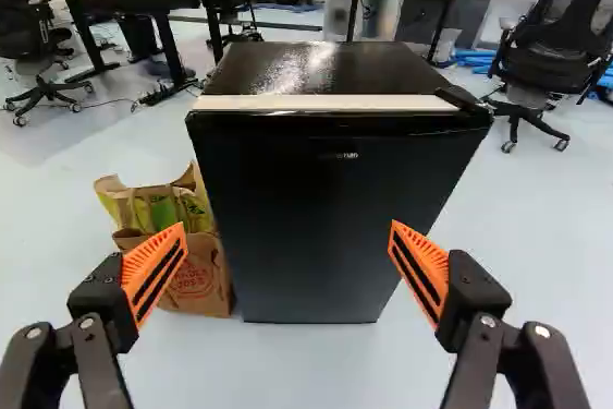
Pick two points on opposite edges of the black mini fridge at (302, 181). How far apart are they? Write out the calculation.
Physical size ~ 77.5 cm
Opposite edges: (236, 295), (385, 42)
Apparent size = sqrt((385 - 236)**2 + (295 - 42)**2) = 294 px
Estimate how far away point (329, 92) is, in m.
0.446
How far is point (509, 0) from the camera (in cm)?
237.2
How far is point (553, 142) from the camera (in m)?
1.660
